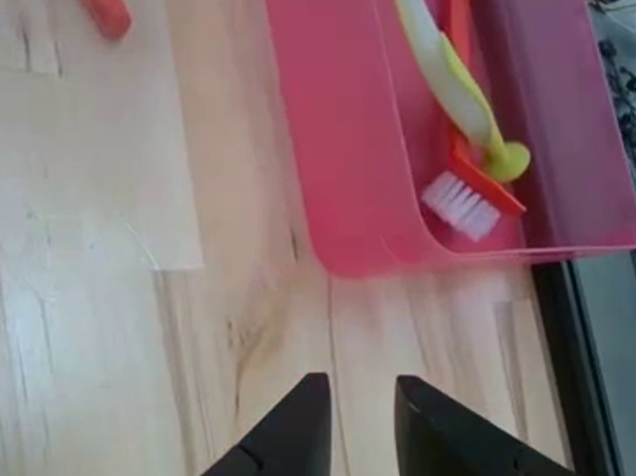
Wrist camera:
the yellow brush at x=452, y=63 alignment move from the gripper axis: 6 centimetres right and 7 centimetres up
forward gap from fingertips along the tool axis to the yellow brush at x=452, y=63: 21 centimetres
